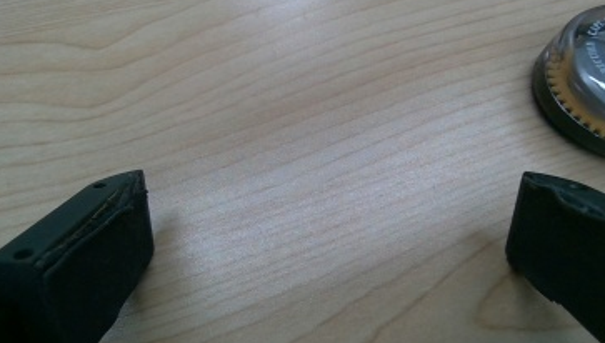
est. distance the dispenser at [597, 85] to the spot at pixel [452, 243] (inches): 2.4
the spot at pixel [90, 99] camera distance (inches): 4.5
estimated depth of the dispenser at [597, 85] (inches): 4.1
distance camera to the spot at pixel [272, 92] (inches): 4.6
camera depth of the spot at pixel [245, 278] (inches): 3.6
lens-to-spot at pixel [497, 154] distance (inches): 4.3
measured distance the spot at pixel [59, 157] to the spot at pixel [245, 278] (inches): 2.7
measured distance the spot at pixel [389, 177] to the spot at pixel [90, 99] (inches): 3.8
